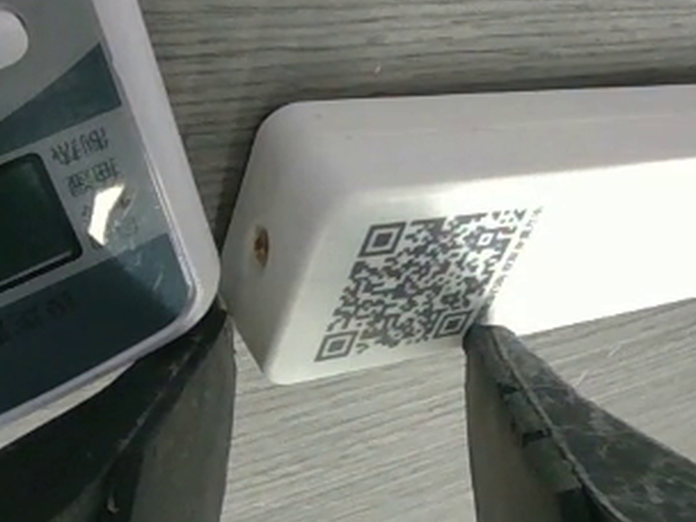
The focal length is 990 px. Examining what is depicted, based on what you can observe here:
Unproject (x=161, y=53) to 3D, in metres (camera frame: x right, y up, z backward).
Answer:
(-0.021, 0.023, -0.111)

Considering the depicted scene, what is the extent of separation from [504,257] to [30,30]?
74 mm

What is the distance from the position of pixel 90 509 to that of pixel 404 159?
0.060m

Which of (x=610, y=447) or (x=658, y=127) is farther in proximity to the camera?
(x=658, y=127)

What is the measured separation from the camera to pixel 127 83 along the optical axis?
95 mm

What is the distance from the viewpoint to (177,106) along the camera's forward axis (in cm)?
11.7

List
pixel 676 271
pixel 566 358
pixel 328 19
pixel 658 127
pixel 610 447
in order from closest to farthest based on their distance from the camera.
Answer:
pixel 610 447 < pixel 328 19 < pixel 658 127 < pixel 676 271 < pixel 566 358

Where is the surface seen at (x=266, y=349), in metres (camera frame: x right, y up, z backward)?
(-0.011, -0.011, -0.130)

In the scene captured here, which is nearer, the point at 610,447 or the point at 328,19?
the point at 610,447

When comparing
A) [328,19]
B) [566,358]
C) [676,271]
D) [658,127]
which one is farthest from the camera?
[566,358]

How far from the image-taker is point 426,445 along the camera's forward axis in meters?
0.217

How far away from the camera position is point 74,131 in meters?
0.096

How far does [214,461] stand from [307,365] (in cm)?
1.8

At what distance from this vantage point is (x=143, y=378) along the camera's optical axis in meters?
0.114

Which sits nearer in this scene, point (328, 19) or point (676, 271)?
point (328, 19)

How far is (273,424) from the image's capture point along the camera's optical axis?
0.587ft

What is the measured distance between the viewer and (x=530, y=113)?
0.447 feet

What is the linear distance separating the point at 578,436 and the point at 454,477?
0.476 ft

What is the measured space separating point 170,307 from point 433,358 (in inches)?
3.27

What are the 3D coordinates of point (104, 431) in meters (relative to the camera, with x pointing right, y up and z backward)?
(-0.024, -0.017, -0.097)

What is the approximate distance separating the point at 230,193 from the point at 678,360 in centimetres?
16.3

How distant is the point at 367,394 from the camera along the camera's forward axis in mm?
188

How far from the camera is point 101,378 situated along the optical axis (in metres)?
0.126
